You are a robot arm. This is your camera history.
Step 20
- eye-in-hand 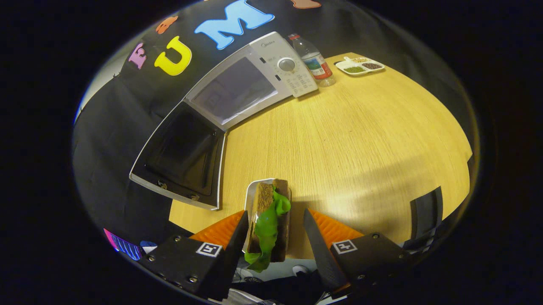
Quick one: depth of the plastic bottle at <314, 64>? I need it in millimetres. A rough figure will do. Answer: roughly 275 millimetres
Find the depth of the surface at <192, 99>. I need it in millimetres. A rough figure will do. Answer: roughly 372 millimetres
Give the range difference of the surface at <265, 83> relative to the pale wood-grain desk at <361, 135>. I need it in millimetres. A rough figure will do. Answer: roughly 139 millimetres
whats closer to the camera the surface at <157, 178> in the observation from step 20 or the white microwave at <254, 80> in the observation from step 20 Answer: the surface at <157, 178> in the observation from step 20
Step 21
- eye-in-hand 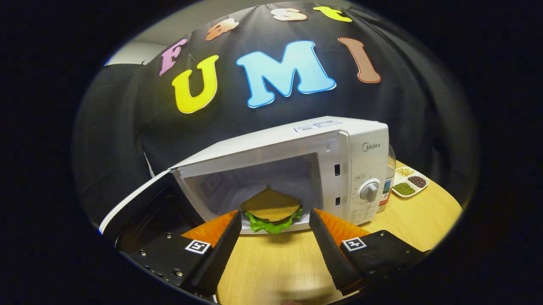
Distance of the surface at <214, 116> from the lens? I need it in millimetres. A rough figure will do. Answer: roughly 545 millimetres
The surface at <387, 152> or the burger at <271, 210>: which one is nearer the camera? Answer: the surface at <387, 152>
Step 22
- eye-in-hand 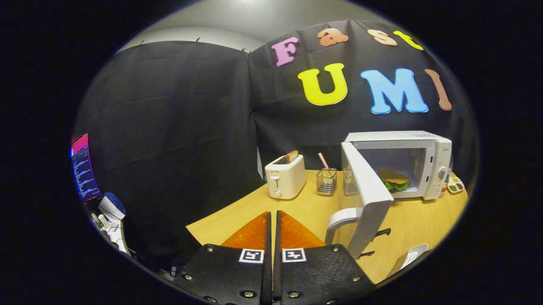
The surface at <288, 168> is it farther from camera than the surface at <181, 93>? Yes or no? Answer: no
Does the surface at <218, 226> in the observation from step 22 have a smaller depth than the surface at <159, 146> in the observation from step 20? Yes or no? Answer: no
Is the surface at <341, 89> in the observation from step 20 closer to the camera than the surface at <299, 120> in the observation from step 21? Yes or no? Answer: yes
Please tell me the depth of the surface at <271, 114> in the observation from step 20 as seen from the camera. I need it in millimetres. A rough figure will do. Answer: roughly 406 millimetres
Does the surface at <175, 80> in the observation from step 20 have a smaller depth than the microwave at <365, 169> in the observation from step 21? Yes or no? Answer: no
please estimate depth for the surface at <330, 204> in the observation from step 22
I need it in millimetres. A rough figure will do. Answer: roughly 442 millimetres
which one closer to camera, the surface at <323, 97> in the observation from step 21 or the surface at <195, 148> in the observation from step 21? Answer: the surface at <323, 97> in the observation from step 21
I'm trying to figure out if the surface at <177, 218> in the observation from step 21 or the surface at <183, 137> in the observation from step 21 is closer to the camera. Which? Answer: the surface at <177, 218> in the observation from step 21
